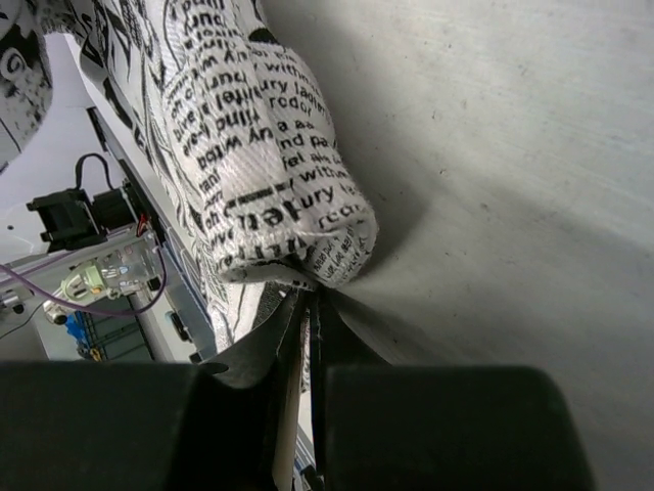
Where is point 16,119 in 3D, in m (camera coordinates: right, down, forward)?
(-0.165, -0.070, 0.210)

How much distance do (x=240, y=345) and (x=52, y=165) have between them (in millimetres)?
951

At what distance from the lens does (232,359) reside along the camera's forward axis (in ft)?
0.26

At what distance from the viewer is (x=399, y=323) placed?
11.1cm

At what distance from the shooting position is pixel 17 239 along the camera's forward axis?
0.52 meters

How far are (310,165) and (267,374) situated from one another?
0.130ft

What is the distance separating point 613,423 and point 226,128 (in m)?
0.08

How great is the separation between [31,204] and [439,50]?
643 mm

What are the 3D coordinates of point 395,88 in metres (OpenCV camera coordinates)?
(0.013, -0.031, 0.076)

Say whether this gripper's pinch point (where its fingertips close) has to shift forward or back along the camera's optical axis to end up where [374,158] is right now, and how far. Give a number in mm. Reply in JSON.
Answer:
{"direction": "back", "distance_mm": 59}

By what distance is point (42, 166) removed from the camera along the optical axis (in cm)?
82.1

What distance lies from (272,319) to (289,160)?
47mm

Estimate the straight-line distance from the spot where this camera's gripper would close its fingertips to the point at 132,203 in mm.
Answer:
576

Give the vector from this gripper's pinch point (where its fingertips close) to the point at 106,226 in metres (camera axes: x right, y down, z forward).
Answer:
(-0.338, -0.056, 0.471)

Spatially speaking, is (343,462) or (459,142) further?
(459,142)

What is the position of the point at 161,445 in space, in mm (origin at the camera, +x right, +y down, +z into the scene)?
(-13, 15, 30)

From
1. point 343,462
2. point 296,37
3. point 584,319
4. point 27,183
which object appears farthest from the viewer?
point 27,183

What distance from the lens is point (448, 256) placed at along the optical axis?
0.08m

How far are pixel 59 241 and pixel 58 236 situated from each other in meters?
0.01

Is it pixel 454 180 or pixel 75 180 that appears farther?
pixel 75 180

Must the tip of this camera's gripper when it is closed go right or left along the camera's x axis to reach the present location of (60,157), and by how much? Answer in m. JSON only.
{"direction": "left", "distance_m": 0.554}

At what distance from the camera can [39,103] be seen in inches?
8.69

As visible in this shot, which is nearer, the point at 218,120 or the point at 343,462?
the point at 343,462

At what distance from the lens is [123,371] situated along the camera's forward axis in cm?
3.4

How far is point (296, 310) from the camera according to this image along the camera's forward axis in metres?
0.12

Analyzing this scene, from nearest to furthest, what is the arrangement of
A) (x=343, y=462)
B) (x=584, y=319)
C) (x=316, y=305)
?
1. (x=343, y=462)
2. (x=584, y=319)
3. (x=316, y=305)

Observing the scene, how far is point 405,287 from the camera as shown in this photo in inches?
3.97
